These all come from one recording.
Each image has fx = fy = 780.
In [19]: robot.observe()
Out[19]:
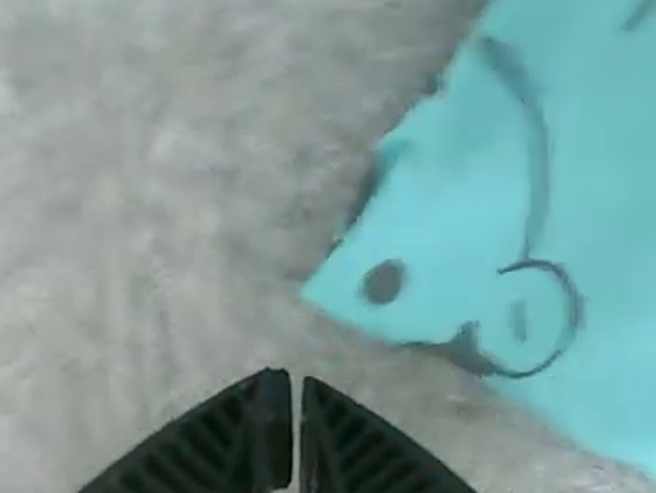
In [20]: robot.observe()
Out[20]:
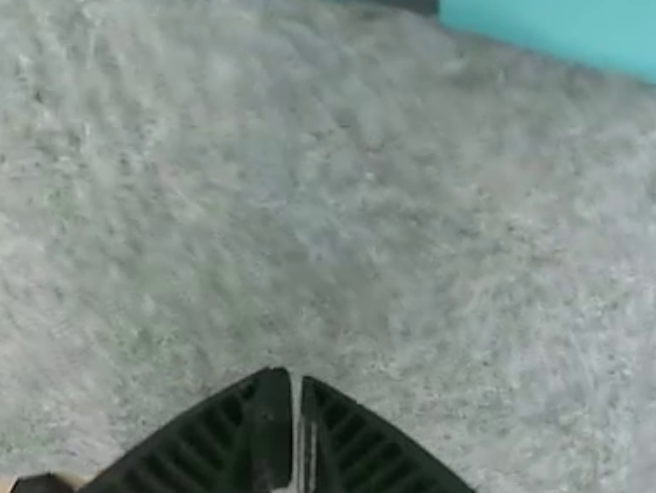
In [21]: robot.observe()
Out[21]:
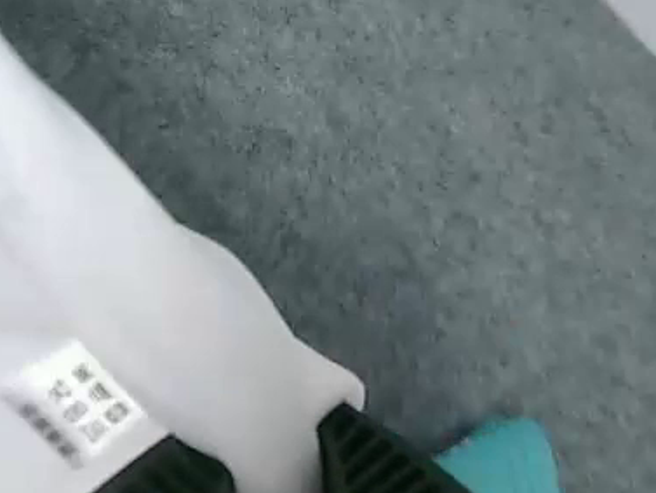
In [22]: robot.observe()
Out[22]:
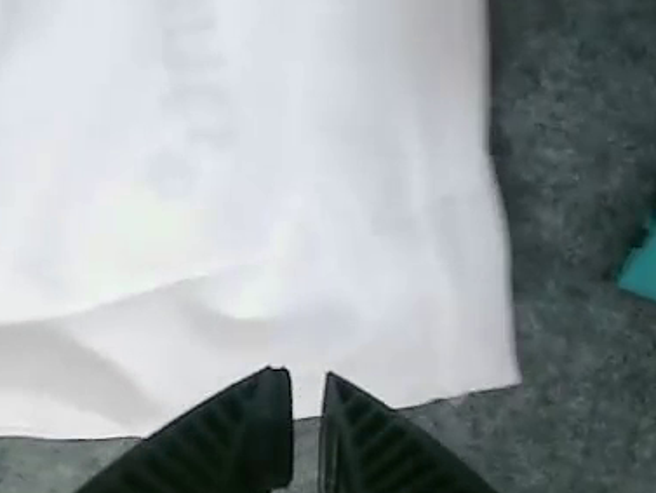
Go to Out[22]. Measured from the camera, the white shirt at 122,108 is 8 in away.
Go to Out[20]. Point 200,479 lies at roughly 4 in from the camera.
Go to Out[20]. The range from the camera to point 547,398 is 9 in.
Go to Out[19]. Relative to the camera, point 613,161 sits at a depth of 7 in.
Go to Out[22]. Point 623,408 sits 8 in from the camera.
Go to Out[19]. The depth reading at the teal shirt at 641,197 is 7 in.
